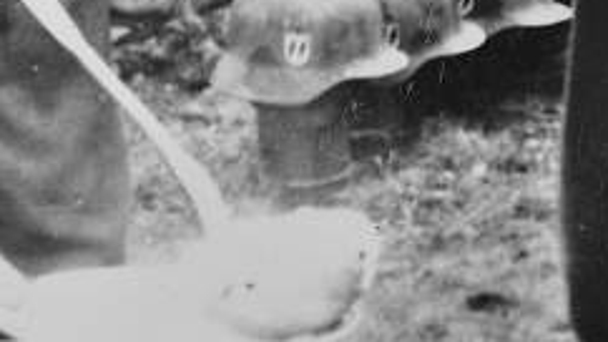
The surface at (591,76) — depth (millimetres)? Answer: 3079 mm
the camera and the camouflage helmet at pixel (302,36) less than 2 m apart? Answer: no
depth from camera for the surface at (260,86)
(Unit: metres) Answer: 4.251 m
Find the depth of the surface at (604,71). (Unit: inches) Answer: 120.5 in
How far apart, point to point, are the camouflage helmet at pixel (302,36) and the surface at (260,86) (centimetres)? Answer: 11.8 cm
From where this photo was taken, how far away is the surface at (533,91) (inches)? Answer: 193.7 in
